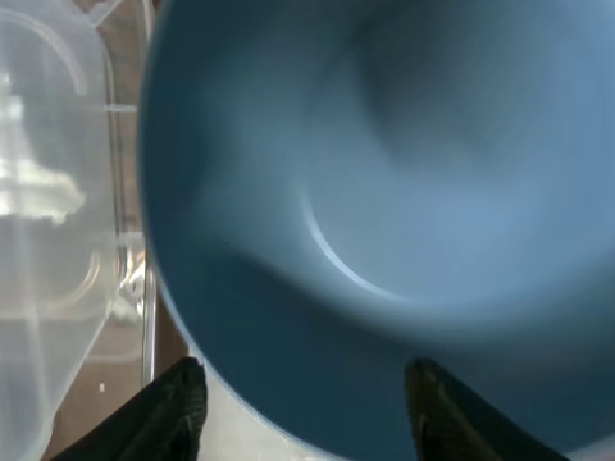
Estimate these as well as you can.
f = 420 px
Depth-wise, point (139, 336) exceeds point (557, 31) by 2.3 centimetres.
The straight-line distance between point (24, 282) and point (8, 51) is 7.9 centimetres.
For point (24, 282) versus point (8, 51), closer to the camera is point (8, 51).
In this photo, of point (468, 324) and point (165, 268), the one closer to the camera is point (165, 268).
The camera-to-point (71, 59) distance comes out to 12.6 centimetres.
